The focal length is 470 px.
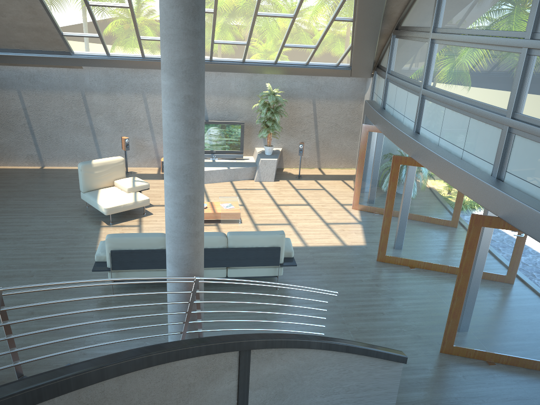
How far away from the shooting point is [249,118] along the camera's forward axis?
12.8 m

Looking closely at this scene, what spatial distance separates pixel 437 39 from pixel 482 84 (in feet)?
5.42

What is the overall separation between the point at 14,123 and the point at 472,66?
35.3 ft

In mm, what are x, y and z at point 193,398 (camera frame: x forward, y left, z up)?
(3059, 498, -1285)

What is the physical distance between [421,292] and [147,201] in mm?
5604

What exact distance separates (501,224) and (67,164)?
10.8 m

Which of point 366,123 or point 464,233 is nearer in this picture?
point 464,233

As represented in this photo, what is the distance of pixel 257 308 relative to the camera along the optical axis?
6843 millimetres

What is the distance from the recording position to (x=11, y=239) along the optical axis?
8455 millimetres

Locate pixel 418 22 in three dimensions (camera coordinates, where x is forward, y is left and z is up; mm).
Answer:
(8316, -2649, 3202)

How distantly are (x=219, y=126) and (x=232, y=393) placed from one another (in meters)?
9.61

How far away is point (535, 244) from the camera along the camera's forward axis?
17.7 ft

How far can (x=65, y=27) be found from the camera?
30.3 ft

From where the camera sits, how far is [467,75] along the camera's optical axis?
651cm

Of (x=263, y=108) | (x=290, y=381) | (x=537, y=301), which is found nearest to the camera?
(x=290, y=381)

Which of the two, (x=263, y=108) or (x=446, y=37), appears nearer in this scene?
(x=446, y=37)

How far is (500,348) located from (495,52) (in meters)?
3.74

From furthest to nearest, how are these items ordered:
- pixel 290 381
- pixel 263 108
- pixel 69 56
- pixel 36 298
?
pixel 263 108
pixel 69 56
pixel 36 298
pixel 290 381

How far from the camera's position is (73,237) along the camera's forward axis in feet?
28.4

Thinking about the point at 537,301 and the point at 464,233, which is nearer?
the point at 537,301

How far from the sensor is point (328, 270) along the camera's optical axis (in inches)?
316

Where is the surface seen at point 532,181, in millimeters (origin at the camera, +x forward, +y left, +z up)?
(5219, -2934, 238)

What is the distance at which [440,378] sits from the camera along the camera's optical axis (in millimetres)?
5678
